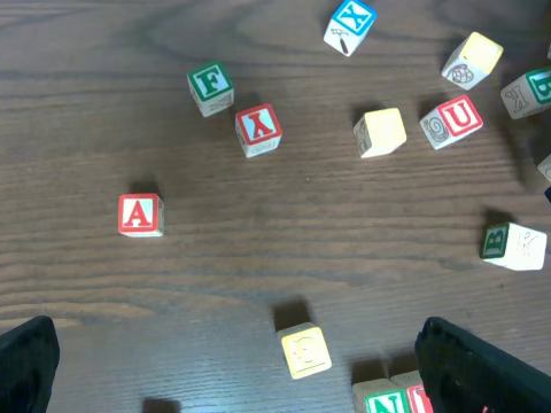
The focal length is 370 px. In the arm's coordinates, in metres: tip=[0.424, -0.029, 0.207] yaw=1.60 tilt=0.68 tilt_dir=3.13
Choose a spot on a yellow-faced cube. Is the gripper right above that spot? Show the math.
Yellow-faced cube: at (304, 351)
Spot straight below the gripper: (225, 306)
Error right in the picture ≈ 0.057 m
Error up in the picture ≈ -0.031 m
Picture right, in the arm's axes = (cos(yaw), sin(yaw)) = (cos(1.60), sin(1.60)) = (-0.029, 1.000)
Picture up, in the arm's axes = (-sin(yaw), cos(yaw)) = (-1.000, -0.029)
Move = error right · picture right + error up · picture up = 0.057 · (-0.029, 1.000) + (-0.031) · (-1.000, -0.029) = (0.029, 0.058) m
Target = tip + move = (0.424, -0.029) + (0.029, 0.058) = (0.453, 0.029) m
Length of the move = √(0.029² + 0.058²) = 0.065 m
Lined up (within 0.02 m)? 0.065 ≥ 0.02, so no
